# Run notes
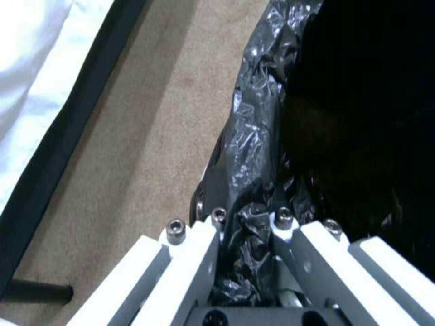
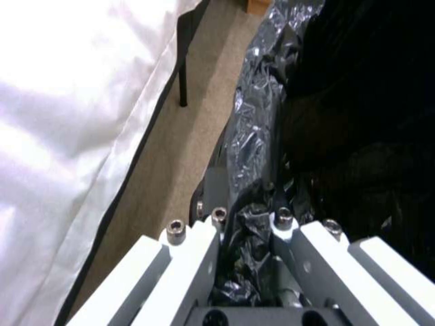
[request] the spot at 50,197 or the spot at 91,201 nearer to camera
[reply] the spot at 50,197
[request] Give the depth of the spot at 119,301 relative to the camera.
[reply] 6.3 cm
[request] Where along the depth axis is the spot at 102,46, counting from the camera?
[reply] 16.3 cm
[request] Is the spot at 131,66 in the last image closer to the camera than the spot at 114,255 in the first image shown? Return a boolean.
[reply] true
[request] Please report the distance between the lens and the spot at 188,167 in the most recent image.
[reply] 64.6 cm
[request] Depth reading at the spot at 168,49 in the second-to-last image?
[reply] 67.3 cm
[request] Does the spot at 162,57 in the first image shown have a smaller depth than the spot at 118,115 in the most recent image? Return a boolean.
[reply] false
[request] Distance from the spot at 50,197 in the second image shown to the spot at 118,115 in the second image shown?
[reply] 7.9 cm
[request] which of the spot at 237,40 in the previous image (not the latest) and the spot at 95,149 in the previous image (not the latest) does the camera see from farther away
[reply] the spot at 237,40 in the previous image (not the latest)
